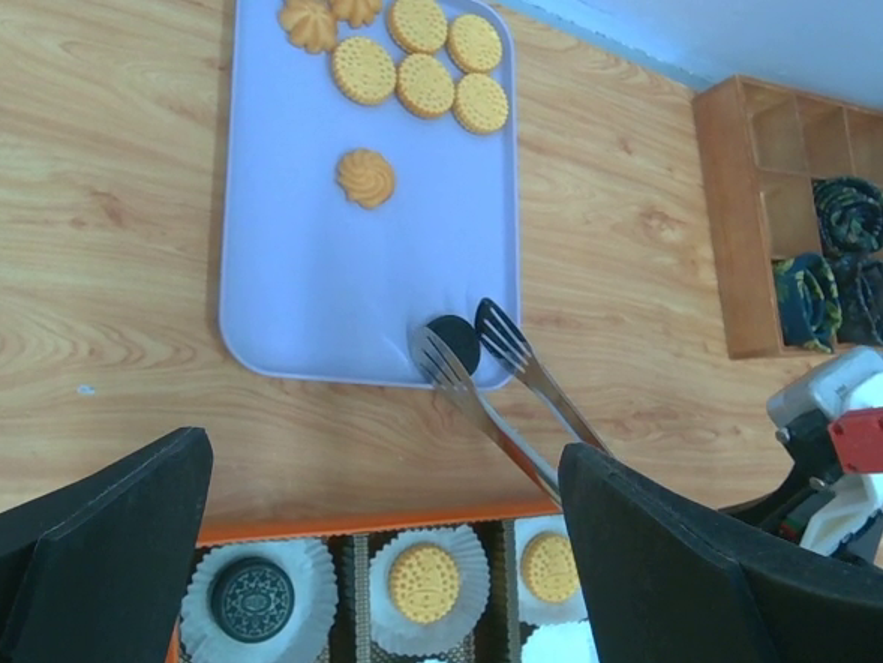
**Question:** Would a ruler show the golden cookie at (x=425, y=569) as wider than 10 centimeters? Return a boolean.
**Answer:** false

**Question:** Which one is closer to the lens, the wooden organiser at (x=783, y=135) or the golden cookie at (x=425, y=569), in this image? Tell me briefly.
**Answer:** Should be the golden cookie.

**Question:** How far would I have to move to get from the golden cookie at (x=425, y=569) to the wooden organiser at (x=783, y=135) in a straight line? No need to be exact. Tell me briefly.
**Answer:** Roughly 56 centimeters.

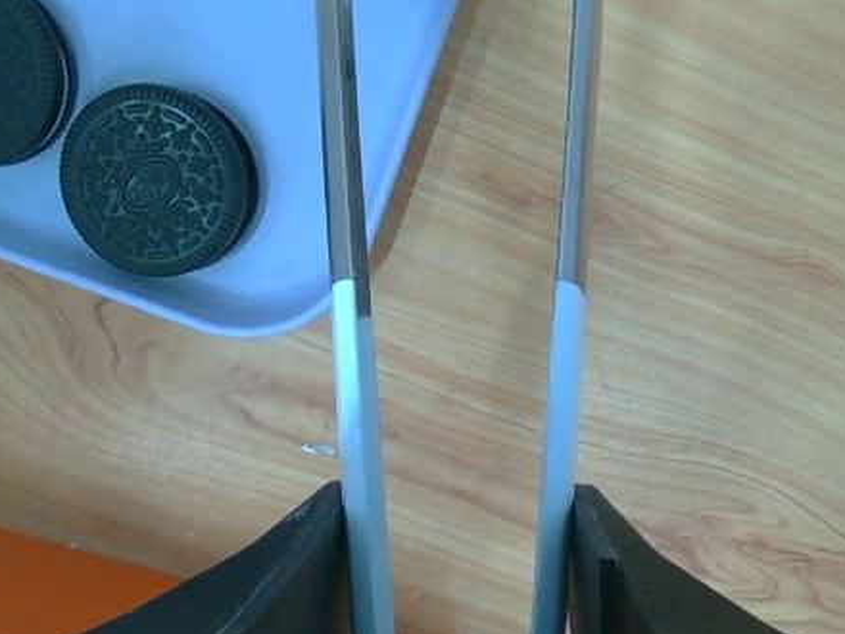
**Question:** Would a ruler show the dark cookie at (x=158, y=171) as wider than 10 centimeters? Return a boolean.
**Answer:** false

